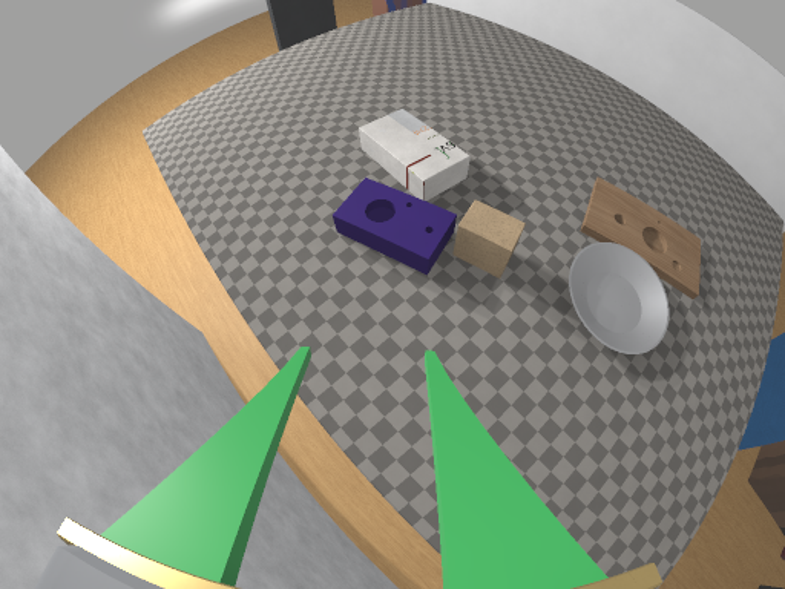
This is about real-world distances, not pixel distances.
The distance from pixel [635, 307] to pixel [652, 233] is 14.5 centimeters.
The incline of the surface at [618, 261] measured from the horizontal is 34°.
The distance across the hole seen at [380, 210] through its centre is 3.7 centimeters.
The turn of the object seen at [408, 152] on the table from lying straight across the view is 53°.
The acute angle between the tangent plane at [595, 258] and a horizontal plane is 35°.
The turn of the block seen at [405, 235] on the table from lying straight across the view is 31°.
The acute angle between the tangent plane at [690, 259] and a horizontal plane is 0°.
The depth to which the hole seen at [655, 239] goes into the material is 1.1 centimeters.
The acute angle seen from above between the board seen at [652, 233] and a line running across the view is 32°.
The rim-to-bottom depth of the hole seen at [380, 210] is 1.5 centimeters.
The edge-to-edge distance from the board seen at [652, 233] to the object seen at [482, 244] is 11.3 centimeters.
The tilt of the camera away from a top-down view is 27°.
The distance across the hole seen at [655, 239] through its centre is 4.7 centimeters.
